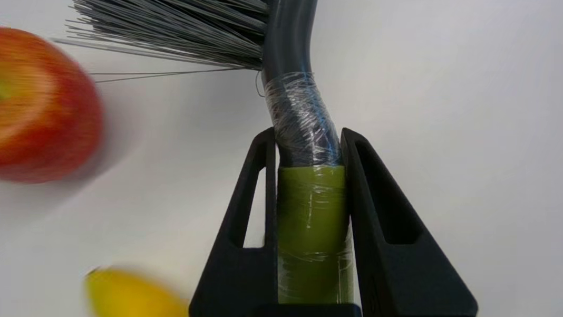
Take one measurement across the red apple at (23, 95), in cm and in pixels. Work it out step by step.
Actual size ≈ 7.8 cm
Edge pixels: (23, 31), (23, 182)
Apparent size = 182 − 31 = 151 px
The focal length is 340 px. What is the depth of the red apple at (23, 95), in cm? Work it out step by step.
Depth = focal length × actual size ÷ apparent size = 340 × 7.8 ÷ 151 = 17.6 cm
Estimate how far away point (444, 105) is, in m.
0.242
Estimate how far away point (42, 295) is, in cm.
20.4
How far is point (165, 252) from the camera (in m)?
0.211
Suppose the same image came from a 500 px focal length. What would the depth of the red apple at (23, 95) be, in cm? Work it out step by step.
Depth = focal length × actual size ÷ apparent size = 500 × 7.8 ÷ 151 = 25.8 cm
